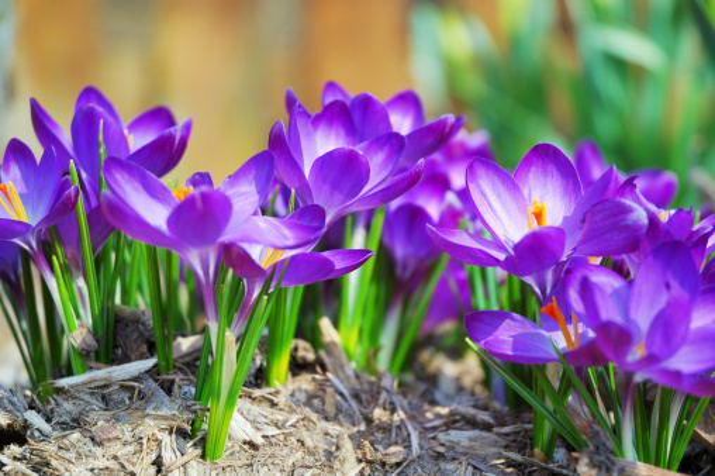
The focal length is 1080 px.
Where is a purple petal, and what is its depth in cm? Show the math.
Position in the image: (663, 283)
Endpoints: (638, 324), (686, 245)
Span in the image = √((686 − 638)² + (324 − 245)²) = 92 px
Real span ≈ 2.4 cm
Depth = focal length × real span ÷ span in the image = 1080 × 2.4 ÷ 92 = 28.2 cm
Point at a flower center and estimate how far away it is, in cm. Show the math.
Position in the image: (562, 324)
Endpoints: (549, 303), (577, 347)
Span in the image = √((577 − 549)² + (347 − 303)²) = 52 px
Real span ≈ 1.5 cm
Depth = focal length × real span ÷ span in the image = 1080 × 1.5 ÷ 52 = 31.2 cm
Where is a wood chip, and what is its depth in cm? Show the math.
Position in the image: (106, 375)
Endpoints: (55, 386), (155, 364)
Span in the image = √((155 − 55)² + (386 − 364)²) = 102 px
Real span ≈ 3.2 cm
Depth = focal length × real span ÷ span in the image = 1080 × 3.2 ÷ 102 = 33.9 cm
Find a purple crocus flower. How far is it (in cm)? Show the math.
Position in the image: (200, 214)
Endpoints: (102, 200), (318, 234)
Span in the image = √((318 − 102)² + (234 − 200)²) = 219 px
Real span ≈ 6.0 cm
Depth = focal length × real span ÷ span in the image = 1080 × 6.0 ÷ 219 = 29.6 cm
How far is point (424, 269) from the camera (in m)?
0.43
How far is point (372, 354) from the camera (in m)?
0.41
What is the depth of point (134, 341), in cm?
36.3
